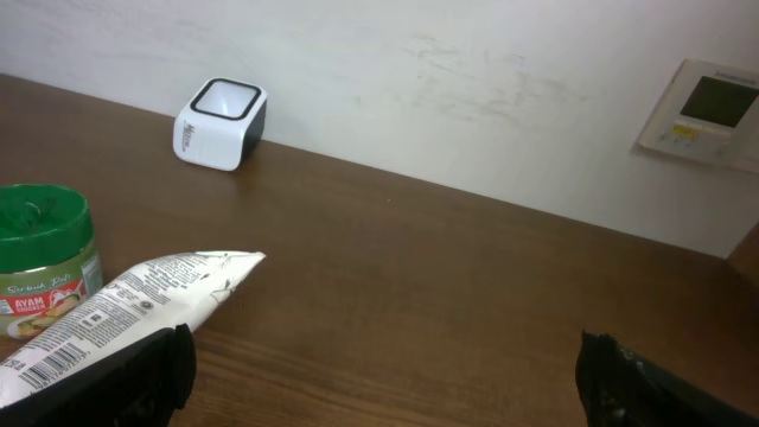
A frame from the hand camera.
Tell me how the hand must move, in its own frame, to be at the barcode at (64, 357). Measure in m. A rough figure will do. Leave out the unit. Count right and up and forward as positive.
(-0.17, -0.08, 0.08)
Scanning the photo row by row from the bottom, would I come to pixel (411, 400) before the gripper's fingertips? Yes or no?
Yes
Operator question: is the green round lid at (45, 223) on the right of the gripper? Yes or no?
No
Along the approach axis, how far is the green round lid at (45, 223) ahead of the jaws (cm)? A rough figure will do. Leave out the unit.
13
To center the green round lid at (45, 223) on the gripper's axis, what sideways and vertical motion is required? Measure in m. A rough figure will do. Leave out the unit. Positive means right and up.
(-0.20, -0.03)
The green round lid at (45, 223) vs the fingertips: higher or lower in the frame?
Higher
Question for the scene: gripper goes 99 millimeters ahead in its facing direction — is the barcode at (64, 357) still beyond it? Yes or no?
No
